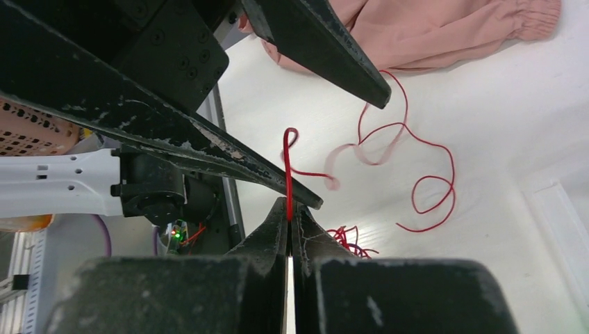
<question>whats closer to the camera pixel <82, 115> or pixel <61, 221>
1) pixel <61, 221> 2) pixel <82, 115></question>
<answer>2)</answer>
<question>What's the depth of pixel <185, 206> in this frame?
1) 38.2 cm 2) 69.3 cm</question>
<answer>1)</answer>
<question>Which sits closer to the camera, pixel <403, 19> or pixel <508, 174>, in this frame?
1) pixel <403, 19> 2) pixel <508, 174></question>
<answer>2)</answer>
<question>Tell me the distance between the camera and pixel <252, 21>.
1) 13.5 cm 2) 24.4 cm 3) 7.5 cm</question>
<answer>1)</answer>
<question>How far is pixel <57, 43> from me, looking through this camera?
1) 13.4 cm 2) 7.3 cm</question>
<answer>2)</answer>
